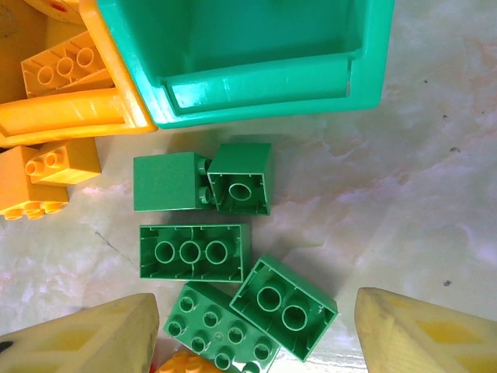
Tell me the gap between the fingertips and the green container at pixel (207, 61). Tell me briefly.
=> Distance is 16.2 cm.
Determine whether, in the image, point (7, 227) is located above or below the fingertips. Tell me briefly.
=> In the image, point (7, 227) is above the fingertips.
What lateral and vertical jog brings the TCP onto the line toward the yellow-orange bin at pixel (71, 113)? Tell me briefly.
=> That's 10.8 cm left and 3.7 cm up.
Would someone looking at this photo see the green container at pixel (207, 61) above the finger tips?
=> Yes.
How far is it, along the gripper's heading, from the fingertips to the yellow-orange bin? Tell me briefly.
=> Around 11.0 cm to go.
